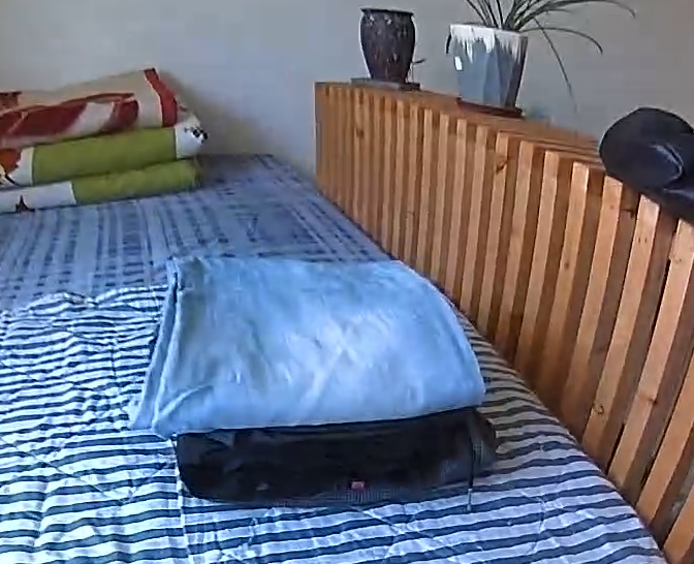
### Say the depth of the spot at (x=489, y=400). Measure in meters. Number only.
0.706

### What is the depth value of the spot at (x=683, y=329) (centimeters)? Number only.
54.0

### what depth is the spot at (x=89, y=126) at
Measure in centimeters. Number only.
143.0

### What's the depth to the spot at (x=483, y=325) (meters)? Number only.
0.897

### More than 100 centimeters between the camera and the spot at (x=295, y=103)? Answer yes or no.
yes

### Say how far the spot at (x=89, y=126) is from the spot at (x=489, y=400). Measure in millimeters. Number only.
1162

